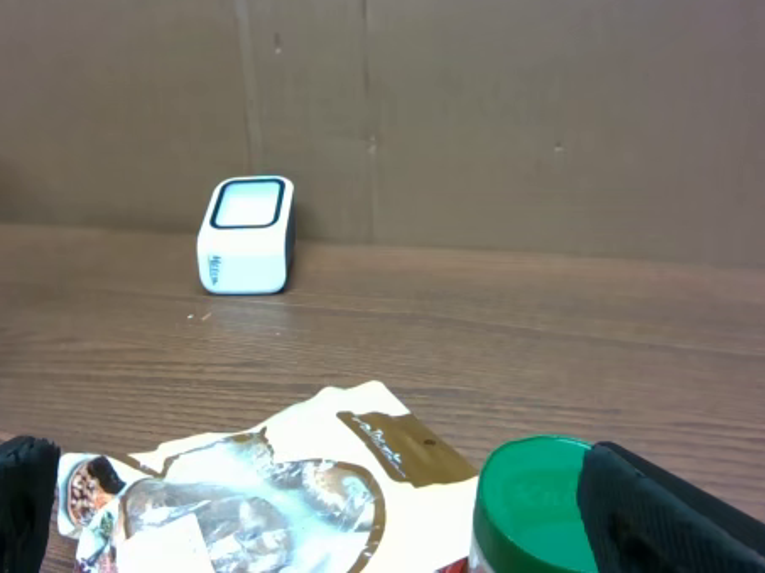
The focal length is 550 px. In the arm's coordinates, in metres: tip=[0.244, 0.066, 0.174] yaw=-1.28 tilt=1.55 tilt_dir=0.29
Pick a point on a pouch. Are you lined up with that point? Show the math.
Pouch: at (289, 482)
Going straight down, the gripper lands: below the picture
Offset right in the picture ≈ -0.029 m
Offset up in the picture ≈ 0.152 m
Picture right, in the arm's axes = (cos(yaw), sin(yaw)) = (cos(-1.28), sin(-1.28)) = (0.287, -0.958)
Picture up, in the arm's axes = (-sin(yaw), cos(yaw)) = (0.958, 0.287)
Move = offset right * picture right + offset up * picture up = -0.029 * (0.287, -0.958) + 0.152 * (0.958, 0.287) = (0.137, 0.071) m
Goal = tip + move = (0.244, 0.066) + (0.137, 0.071) = (0.381, 0.137) m
Distance to move = sqrt(0.137^2 + 0.071^2) = 0.154 m
Lined up (within 0.02 m)? 0.154 >= 0.02, so no
